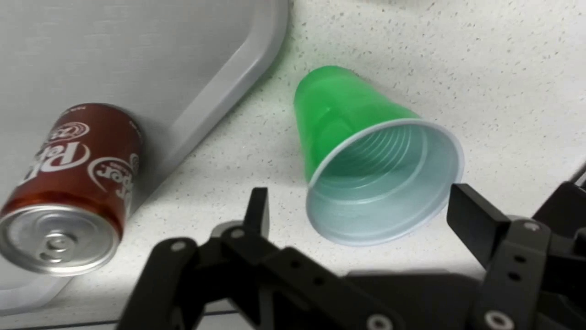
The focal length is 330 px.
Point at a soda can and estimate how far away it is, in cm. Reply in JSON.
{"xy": [75, 178], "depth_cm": 17.3}
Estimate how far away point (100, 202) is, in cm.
17.3
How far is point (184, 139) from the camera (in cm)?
25.4
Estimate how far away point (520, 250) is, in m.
0.094
